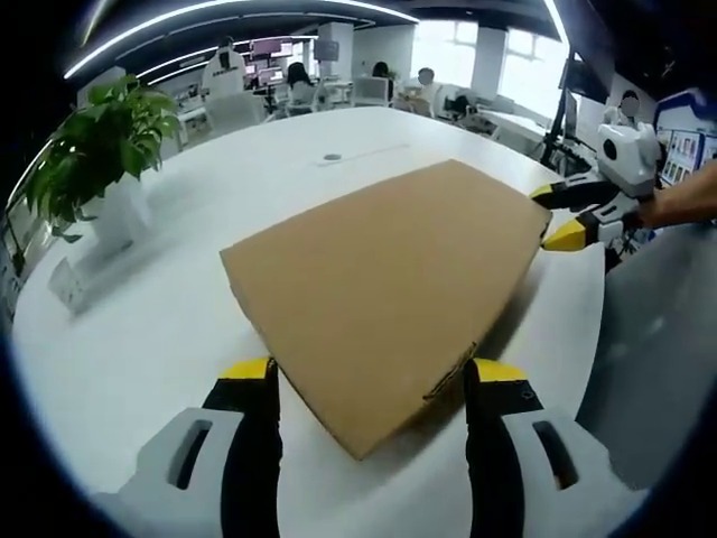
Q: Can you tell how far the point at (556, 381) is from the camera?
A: Approximately 16 cm
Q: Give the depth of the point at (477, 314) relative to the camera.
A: Approximately 12 cm
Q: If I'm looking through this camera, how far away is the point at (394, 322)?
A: Approximately 11 cm
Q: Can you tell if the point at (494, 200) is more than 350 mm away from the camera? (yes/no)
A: No
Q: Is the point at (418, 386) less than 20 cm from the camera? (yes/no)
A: Yes
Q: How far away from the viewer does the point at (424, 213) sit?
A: Approximately 18 cm
